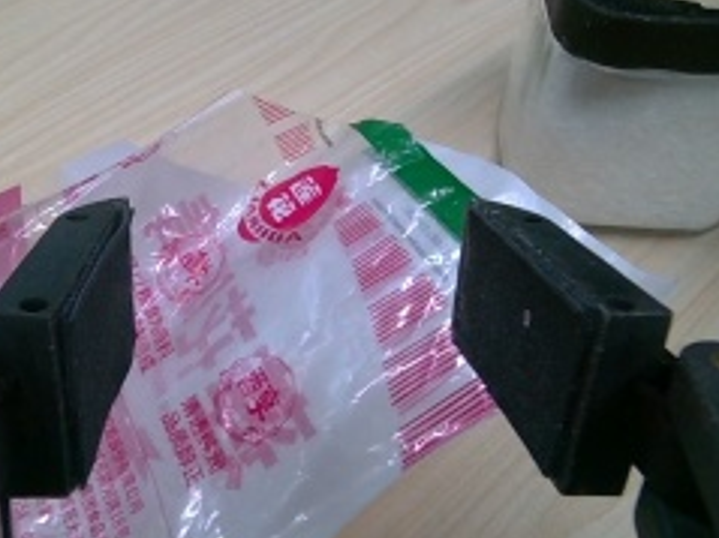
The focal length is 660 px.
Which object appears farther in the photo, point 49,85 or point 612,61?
point 49,85

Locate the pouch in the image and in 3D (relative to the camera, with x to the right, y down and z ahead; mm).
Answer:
(251, 341), at (-26, 17, 151)

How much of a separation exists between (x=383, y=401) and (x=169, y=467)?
5.1cm

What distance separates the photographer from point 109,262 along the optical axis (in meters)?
0.09

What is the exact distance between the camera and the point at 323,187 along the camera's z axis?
0.17m

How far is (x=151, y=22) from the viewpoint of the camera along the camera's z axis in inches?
12.33

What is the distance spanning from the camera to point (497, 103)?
28.2cm

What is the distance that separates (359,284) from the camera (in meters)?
0.15

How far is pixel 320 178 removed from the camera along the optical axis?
0.17 m

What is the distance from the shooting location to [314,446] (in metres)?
0.13

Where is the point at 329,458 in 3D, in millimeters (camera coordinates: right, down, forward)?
(-6, 38, 131)

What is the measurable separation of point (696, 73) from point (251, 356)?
0.14 metres

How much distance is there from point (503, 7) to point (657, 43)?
0.551 ft

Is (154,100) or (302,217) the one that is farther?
(154,100)

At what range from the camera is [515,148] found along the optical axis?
0.23m

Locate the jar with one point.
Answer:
(657, 130)

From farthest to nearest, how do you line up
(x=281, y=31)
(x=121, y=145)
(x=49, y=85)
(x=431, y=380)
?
(x=281, y=31)
(x=49, y=85)
(x=121, y=145)
(x=431, y=380)

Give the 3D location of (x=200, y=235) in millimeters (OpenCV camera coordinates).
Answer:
(-42, -9, 169)

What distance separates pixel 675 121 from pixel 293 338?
0.417 ft
